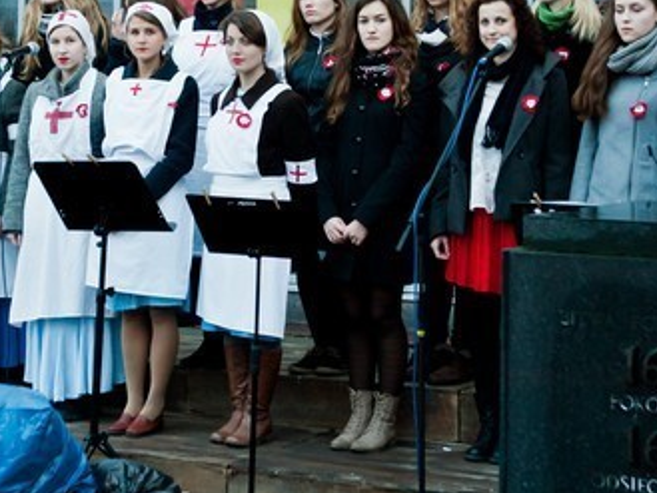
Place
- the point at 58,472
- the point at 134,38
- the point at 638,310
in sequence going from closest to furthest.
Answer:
the point at 638,310
the point at 58,472
the point at 134,38

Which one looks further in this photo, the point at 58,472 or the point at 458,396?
the point at 458,396

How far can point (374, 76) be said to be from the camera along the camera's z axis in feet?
24.1

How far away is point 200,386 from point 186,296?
85 cm

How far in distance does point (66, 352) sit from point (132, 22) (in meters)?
1.64

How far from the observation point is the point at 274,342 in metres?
7.46

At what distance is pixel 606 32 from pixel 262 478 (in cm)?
232

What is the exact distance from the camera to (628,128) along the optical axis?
7.06 metres

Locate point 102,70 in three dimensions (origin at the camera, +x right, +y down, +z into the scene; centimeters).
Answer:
(-112, -87, 835)

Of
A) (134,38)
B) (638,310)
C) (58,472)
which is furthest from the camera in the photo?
(134,38)

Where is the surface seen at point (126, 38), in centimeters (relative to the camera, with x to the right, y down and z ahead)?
(-94, -96, 784)

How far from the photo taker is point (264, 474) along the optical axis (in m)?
7.04

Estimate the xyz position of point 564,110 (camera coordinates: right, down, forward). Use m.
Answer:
(0.98, -0.57, 7.17)

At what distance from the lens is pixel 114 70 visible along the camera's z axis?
8024mm

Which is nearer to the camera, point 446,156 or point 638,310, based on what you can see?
point 638,310

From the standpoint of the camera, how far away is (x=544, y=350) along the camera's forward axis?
451cm

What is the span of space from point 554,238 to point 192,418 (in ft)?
13.4

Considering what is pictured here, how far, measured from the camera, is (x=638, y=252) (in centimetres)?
438

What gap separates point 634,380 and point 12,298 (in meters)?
4.51

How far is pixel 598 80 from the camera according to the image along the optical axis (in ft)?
23.2

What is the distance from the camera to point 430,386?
25.7ft

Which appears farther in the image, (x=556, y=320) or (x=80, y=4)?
(x=80, y=4)

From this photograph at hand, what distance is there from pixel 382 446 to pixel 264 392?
0.59 meters
